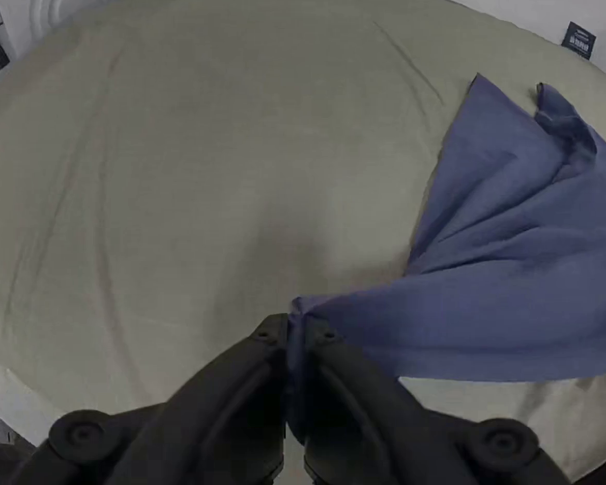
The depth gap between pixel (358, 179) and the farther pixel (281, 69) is 8 cm.
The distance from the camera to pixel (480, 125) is 27 cm.
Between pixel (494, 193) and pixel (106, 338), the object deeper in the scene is pixel (494, 193).
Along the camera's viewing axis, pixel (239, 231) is 20 cm out.
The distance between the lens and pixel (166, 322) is 17 cm.
